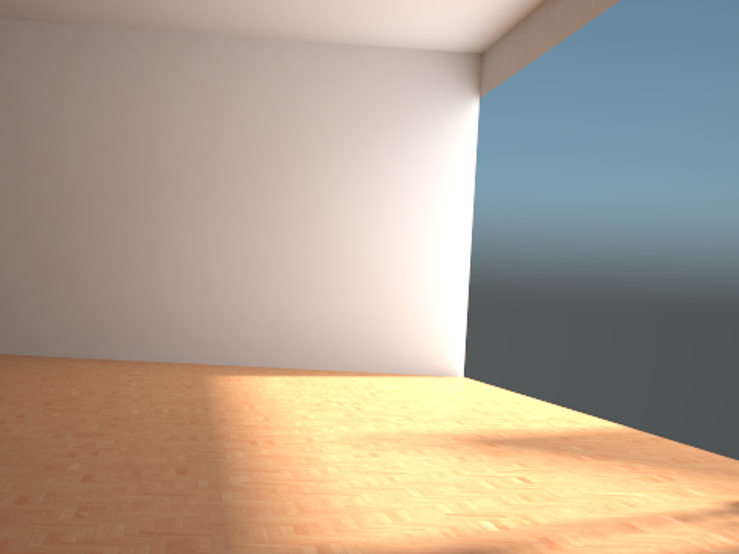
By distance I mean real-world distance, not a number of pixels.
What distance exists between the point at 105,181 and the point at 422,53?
4177 mm

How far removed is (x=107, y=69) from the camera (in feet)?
54.8

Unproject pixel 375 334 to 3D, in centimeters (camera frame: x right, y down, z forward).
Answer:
(7, 72, 1708)

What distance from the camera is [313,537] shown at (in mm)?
4839

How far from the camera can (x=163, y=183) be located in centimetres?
1678

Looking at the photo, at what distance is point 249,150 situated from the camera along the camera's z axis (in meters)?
16.9

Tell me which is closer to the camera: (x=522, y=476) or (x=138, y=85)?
(x=522, y=476)

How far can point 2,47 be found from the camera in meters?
16.6

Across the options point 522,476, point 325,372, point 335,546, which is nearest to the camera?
point 335,546

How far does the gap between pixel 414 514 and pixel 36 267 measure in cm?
1185

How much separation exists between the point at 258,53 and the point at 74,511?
12.4 meters

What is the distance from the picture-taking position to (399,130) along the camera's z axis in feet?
56.2

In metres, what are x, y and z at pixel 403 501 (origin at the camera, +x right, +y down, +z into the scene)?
(0.15, 0.96, 5.87)

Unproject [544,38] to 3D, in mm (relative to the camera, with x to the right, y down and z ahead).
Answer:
(1754, -2395, 14129)

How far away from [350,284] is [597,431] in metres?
7.28

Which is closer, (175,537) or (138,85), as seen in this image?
(175,537)

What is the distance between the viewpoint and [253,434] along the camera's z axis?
27.6ft

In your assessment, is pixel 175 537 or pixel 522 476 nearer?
pixel 175 537

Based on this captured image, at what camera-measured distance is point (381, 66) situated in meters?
17.1

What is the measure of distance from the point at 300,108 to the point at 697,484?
10.7 metres

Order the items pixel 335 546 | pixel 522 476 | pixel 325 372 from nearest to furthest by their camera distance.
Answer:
pixel 335 546, pixel 522 476, pixel 325 372

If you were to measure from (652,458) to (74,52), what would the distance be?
1053 cm

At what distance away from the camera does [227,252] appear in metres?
16.9
